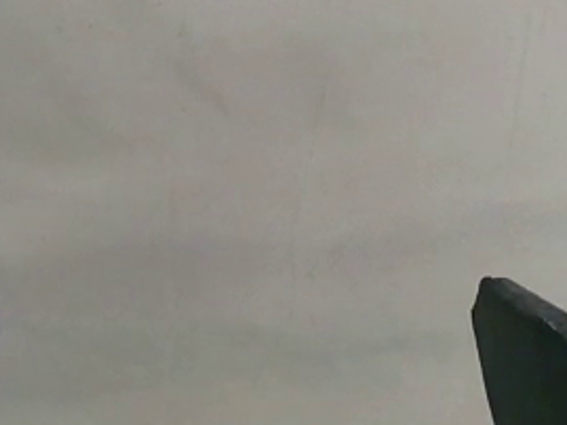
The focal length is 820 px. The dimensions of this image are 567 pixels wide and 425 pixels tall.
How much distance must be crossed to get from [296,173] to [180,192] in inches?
1.65

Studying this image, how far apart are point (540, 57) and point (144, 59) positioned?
0.154 m

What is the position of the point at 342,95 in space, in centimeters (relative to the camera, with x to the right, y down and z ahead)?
(2.1, -4.2, 29.1)

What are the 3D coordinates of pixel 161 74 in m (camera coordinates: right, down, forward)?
(-0.040, -0.045, 0.267)

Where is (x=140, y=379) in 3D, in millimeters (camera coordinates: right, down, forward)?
(-49, 57, 285)

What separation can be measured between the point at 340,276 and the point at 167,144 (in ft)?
0.267

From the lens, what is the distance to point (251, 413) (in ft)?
0.991

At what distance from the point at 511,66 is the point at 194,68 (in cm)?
12.4

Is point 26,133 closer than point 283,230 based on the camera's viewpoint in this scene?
Yes

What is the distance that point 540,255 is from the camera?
334mm

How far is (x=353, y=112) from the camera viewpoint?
293 mm

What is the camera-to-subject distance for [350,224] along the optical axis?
301 mm

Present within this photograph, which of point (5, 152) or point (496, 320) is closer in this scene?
point (496, 320)

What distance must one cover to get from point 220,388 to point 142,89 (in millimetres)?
109

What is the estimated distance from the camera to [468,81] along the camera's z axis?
0.307 m

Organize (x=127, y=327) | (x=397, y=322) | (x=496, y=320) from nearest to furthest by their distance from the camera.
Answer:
(x=496, y=320) < (x=127, y=327) < (x=397, y=322)

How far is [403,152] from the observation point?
0.304m

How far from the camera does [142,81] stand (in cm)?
26.6

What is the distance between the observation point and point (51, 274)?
268 mm

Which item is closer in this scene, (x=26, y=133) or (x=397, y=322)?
(x=26, y=133)

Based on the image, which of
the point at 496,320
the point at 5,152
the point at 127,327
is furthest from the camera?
the point at 127,327

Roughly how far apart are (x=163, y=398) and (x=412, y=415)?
0.100m

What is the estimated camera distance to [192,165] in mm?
277
